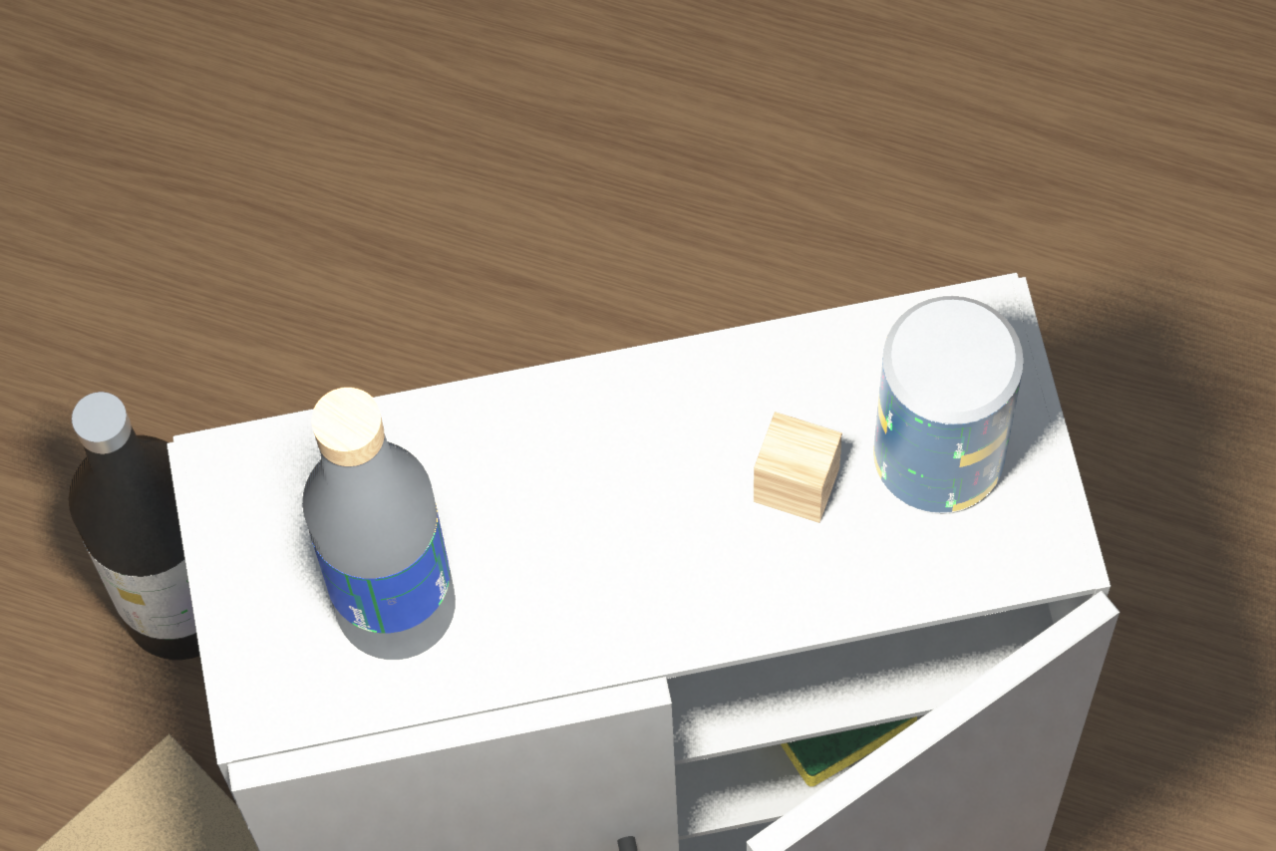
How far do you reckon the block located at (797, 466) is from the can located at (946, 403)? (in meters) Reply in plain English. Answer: Estimated: 0.10 m.
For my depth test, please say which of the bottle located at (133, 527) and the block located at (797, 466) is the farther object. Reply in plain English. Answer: The bottle, by depth.
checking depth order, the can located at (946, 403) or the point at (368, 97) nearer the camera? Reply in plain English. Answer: The can located at (946, 403).
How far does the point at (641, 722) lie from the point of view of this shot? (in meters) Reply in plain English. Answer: Estimated at 1.65 m.
